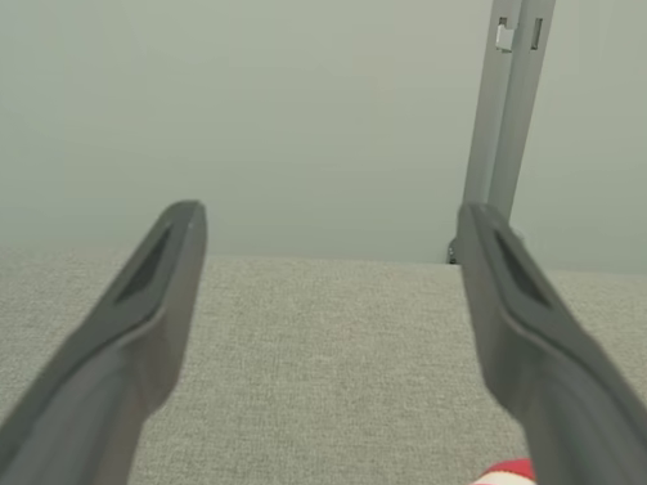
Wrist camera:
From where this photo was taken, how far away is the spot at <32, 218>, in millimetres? 764
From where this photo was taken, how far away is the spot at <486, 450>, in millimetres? 300
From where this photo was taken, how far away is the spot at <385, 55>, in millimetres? 676
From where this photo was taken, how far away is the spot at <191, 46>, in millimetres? 667
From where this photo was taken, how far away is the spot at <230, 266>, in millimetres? 451
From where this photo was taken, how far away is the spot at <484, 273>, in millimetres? 93
